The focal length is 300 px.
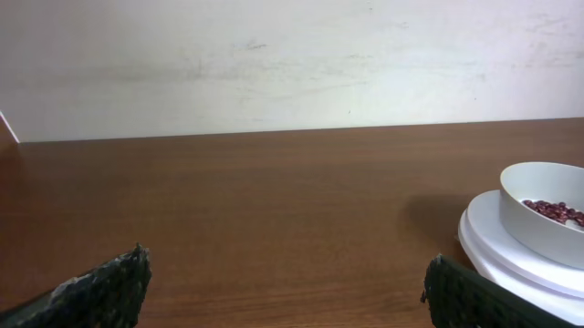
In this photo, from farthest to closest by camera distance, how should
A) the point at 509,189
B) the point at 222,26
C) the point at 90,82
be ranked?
the point at 90,82, the point at 222,26, the point at 509,189

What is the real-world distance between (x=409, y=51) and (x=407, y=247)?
399mm

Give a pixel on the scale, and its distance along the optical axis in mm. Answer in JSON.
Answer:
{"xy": [496, 251], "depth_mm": 273}

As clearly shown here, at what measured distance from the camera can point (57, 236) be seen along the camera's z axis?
0.36 m

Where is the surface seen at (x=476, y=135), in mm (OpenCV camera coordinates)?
(366, -58, 585)

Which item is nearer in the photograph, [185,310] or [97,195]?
[185,310]

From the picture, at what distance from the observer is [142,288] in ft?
0.30

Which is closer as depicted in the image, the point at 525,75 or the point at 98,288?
the point at 98,288

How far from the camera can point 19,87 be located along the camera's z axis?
0.56 m

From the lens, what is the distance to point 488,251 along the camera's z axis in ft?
0.92

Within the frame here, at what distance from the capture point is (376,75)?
22.98 inches

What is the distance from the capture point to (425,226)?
1.183 feet

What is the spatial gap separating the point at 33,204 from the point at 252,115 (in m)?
0.38

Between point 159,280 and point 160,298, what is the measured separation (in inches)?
0.90

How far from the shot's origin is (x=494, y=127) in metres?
0.61

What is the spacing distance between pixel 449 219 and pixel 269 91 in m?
0.39

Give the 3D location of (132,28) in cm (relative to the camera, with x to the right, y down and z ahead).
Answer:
(-28.6, -24.4, 52.6)

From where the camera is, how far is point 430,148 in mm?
536
